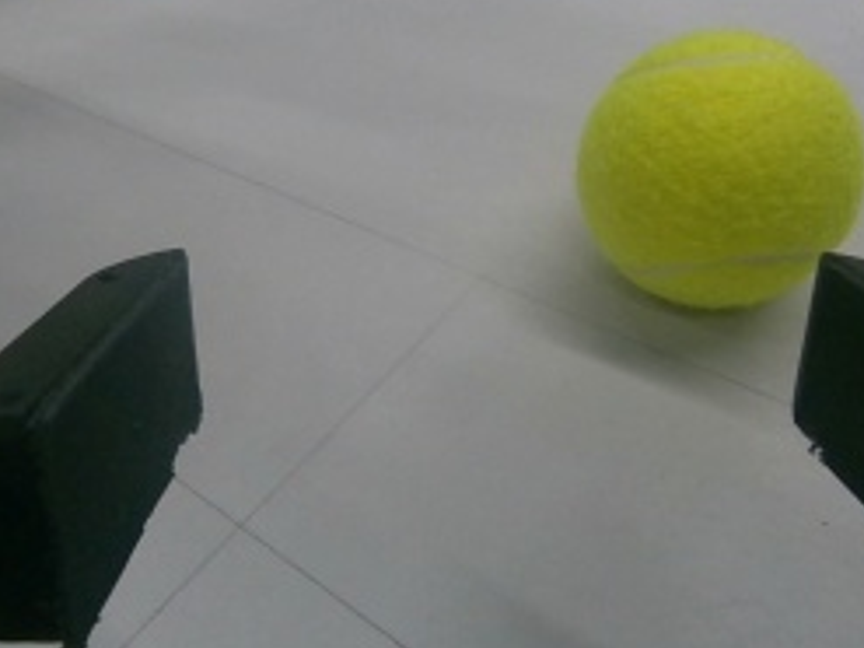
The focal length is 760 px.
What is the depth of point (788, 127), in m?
0.16
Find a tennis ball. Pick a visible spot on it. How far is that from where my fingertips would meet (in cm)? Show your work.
Where the fingertips would meet: at (485, 299), depth ≈ 11.2 cm
Tennis ball: at (722, 141), depth ≈ 15.9 cm
Ahead = object depth - fingertip depth = 15.9 - 11.2 = 4.7 cm
Right of the fingertips ≈ 5.3 cm
Down from the fingertips ≈ -3.0 cm
Total distance = sqrt(ahead^2 + right^2 + down^2) = sqrt(4.7^2 + 5.3^2 + (-3.0)^2) = 7.7 cm
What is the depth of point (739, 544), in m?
0.15
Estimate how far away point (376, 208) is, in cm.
24.1
